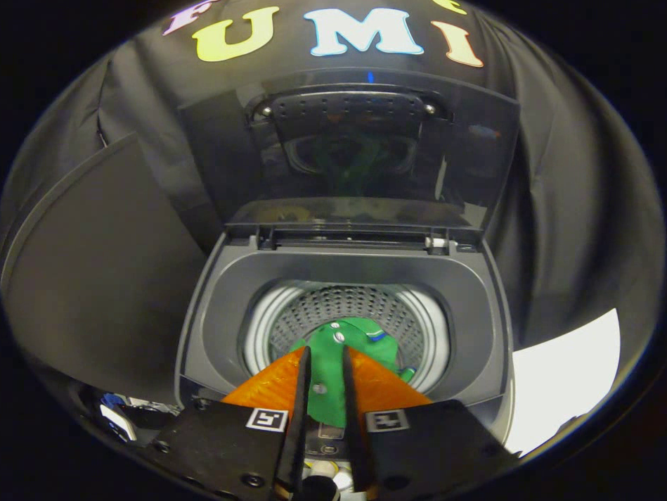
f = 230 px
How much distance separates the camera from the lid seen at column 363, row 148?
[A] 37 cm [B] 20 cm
B
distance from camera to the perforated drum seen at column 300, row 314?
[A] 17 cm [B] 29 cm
B
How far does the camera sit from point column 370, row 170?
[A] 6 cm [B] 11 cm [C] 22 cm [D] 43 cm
C
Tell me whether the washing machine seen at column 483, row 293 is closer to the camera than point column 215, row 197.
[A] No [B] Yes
B
